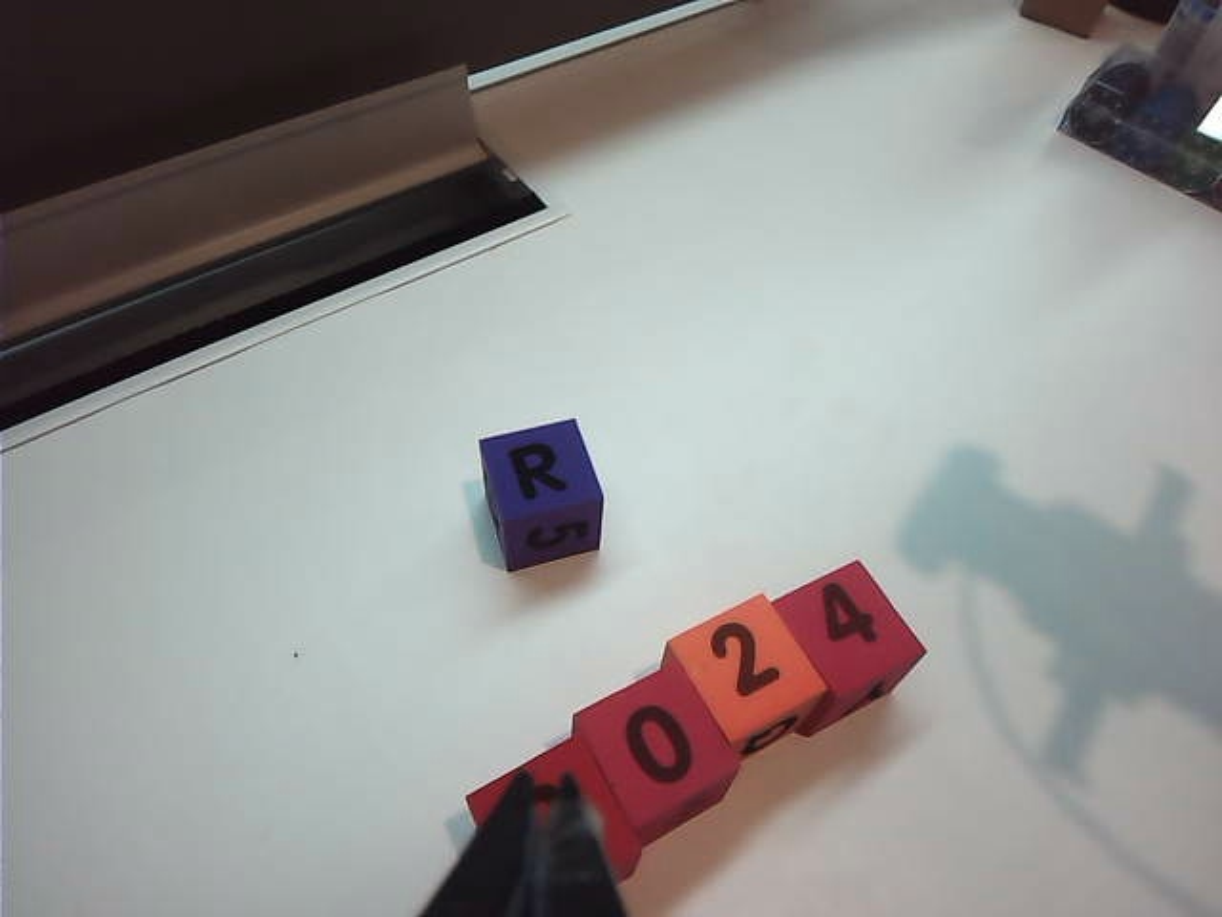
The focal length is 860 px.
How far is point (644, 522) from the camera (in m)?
0.47
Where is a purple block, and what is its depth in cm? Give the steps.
Position in the image: (541, 482)
Edge pixels: (527, 431), (560, 556)
Apparent span = √((560 − 527)² + (556 − 431)²) = 129 px
Actual span ≈ 6.6 cm
Depth = focal length × actual span ÷ apparent span = 860 × 6.6 ÷ 129 = 44.0 cm
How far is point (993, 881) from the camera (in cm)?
37.5
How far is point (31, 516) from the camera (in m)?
0.45
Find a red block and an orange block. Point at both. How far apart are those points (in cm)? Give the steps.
Red block: at (669, 763), depth ≈ 34.5 cm
Orange block: at (753, 673), depth ≈ 36.8 cm
Gap across the image ≈ 4.7 cm
Depth gap = 36.8 − 34.5 = 2.3 cm
Total distance = √(gap across the image² + depth gap²) = √(4.7² + 2.3²) = 5.2 cm
